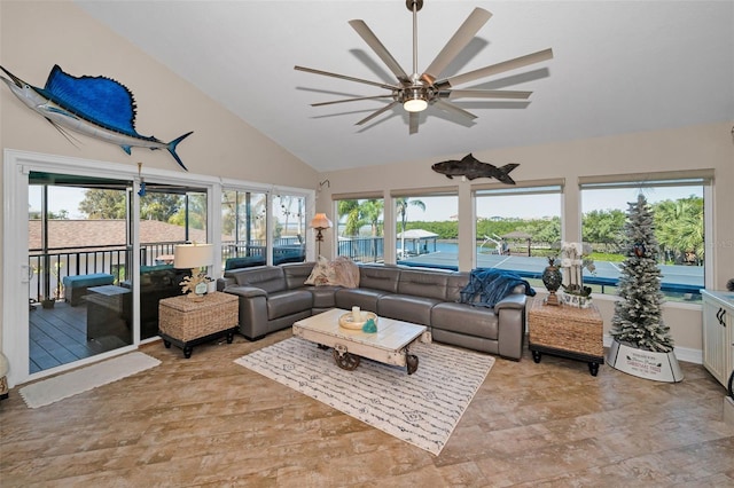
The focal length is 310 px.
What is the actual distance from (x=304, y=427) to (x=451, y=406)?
1.13 m

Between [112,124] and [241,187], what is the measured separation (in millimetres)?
1728

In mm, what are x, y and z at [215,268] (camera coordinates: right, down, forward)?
(-2196, 356, 4500)

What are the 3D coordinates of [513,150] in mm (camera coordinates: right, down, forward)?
(1957, -1251, 4168)

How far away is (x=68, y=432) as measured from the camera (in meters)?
2.13

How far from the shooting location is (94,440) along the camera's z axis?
6.73ft

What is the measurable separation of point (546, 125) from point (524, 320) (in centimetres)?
227

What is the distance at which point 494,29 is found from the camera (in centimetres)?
248

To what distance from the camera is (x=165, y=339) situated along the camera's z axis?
3520mm

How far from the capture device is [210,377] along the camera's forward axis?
289 centimetres

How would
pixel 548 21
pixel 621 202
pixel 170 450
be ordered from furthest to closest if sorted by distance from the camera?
pixel 621 202
pixel 548 21
pixel 170 450

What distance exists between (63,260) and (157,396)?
184 cm

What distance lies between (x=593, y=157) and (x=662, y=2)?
1812 mm

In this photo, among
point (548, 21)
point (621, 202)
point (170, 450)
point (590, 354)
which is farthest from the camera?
point (621, 202)

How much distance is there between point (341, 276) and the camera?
16.3 feet

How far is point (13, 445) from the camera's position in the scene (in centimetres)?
201

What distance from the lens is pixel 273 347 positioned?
3586mm

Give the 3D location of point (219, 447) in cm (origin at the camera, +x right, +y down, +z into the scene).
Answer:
(-95, 131, 200)

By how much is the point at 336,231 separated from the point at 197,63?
339 centimetres

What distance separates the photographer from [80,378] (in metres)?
2.87

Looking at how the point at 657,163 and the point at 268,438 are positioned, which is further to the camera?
the point at 657,163

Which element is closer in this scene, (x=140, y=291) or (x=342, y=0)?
(x=342, y=0)

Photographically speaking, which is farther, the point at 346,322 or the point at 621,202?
the point at 621,202
